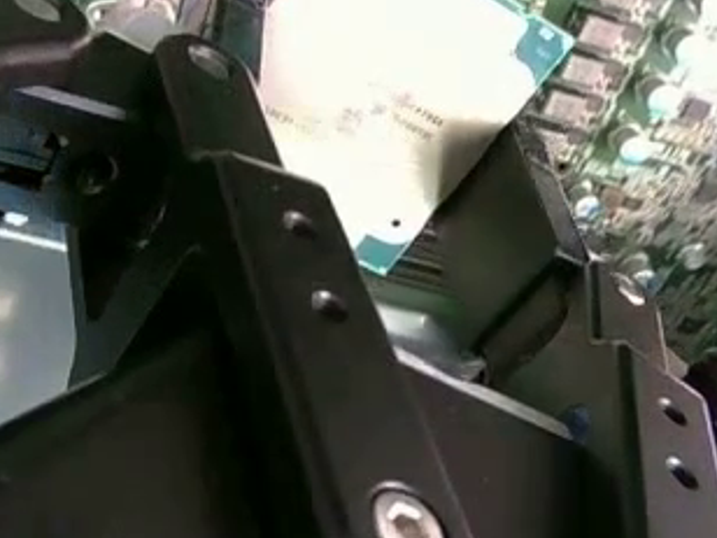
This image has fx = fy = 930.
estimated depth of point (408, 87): 15.1 cm
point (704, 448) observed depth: 10.2 cm
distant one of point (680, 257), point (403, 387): Point (680, 257)
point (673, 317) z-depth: 29.2 cm
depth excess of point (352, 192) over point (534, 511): 7.4 cm
